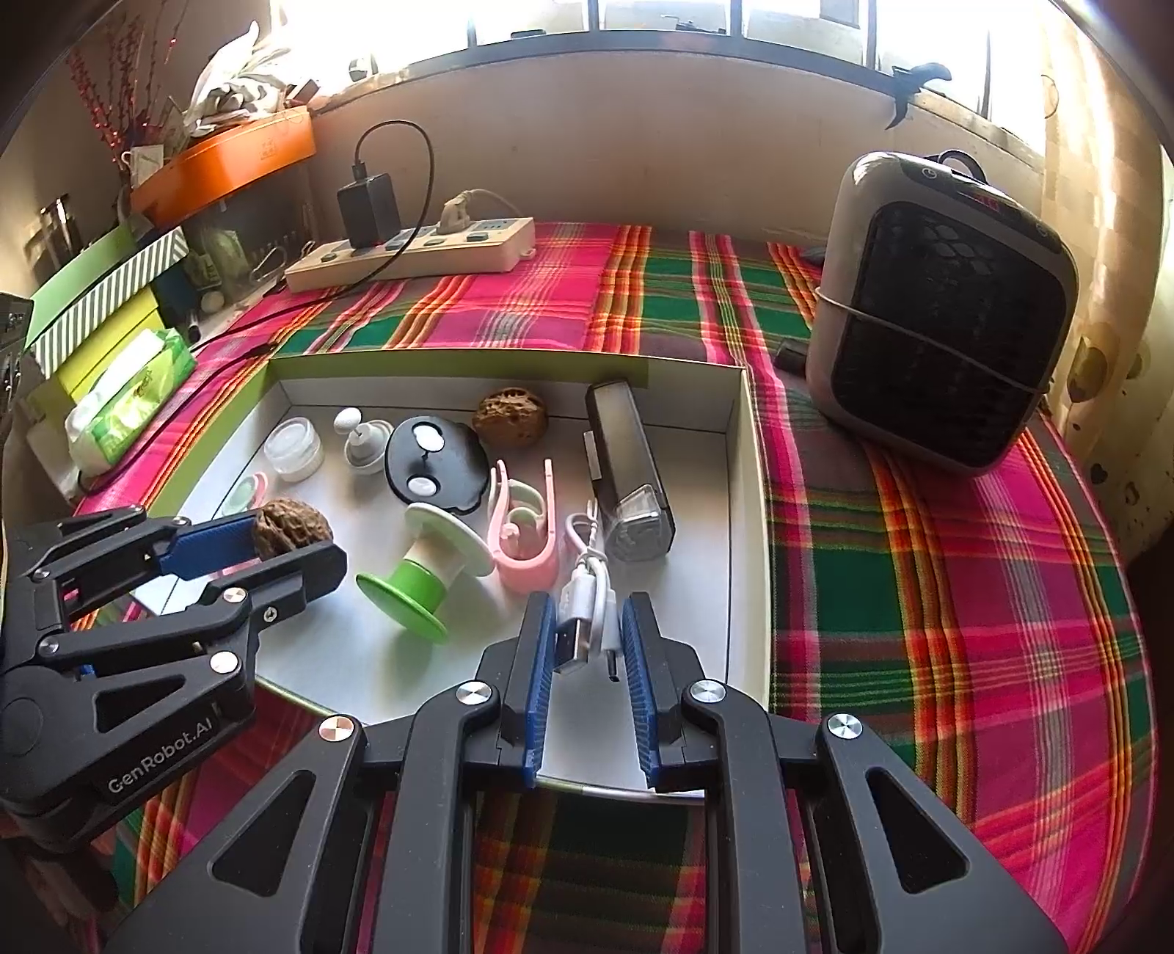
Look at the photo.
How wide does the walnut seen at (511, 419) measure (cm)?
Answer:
2.8
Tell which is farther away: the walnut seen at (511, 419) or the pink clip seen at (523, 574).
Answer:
walnut
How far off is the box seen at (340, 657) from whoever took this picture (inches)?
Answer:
5.1
